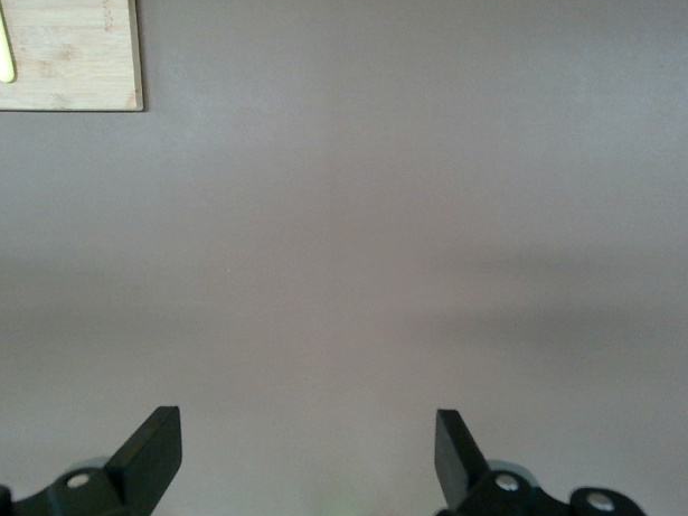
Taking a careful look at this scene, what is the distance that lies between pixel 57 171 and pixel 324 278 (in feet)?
1.247

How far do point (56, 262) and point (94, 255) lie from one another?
2.27 inches

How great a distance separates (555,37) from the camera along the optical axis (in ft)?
1.630

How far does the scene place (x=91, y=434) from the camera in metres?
0.654

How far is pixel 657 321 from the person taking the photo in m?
0.564

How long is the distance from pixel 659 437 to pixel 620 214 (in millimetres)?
326

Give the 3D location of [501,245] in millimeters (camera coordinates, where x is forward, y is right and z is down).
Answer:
(554, 202, -16)

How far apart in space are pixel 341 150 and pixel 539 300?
1.058 ft

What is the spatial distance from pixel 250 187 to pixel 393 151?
18.7cm

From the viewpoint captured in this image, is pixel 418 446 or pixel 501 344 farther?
pixel 418 446

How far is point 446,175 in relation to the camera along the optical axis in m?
0.538

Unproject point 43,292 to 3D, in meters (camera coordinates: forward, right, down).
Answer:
(0.605, -0.426, 0.049)

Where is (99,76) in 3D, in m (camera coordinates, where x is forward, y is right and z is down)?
(0.524, -0.299, -0.222)

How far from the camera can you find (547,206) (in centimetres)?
54.0

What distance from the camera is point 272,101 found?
0.530 meters

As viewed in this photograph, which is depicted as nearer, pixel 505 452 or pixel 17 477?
pixel 505 452

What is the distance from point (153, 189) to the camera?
0.563 m

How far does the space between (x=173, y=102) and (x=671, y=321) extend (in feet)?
2.294

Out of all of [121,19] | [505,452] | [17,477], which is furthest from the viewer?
[17,477]

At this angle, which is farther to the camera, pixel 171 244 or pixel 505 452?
pixel 505 452

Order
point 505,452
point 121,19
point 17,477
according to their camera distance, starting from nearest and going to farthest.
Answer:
point 121,19, point 505,452, point 17,477

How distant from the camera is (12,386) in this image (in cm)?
64.3

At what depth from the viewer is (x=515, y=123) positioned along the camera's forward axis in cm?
52.0
